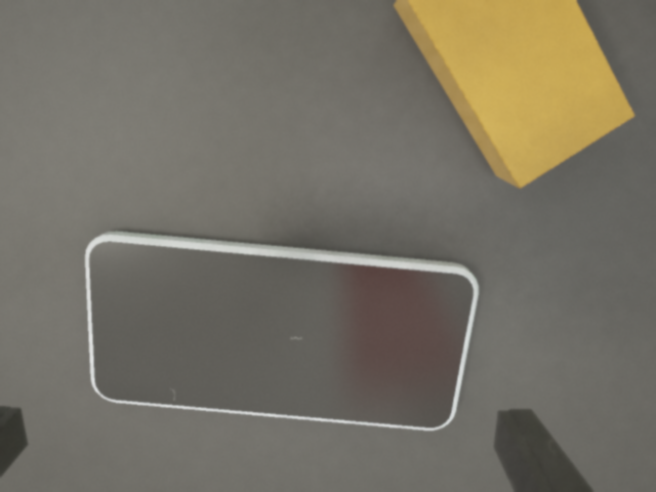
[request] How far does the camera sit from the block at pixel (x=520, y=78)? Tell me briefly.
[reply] 0.158m, roughly.
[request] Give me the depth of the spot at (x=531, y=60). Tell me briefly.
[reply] 0.156m or so.
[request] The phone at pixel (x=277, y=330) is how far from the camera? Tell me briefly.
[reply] Around 0.204m.
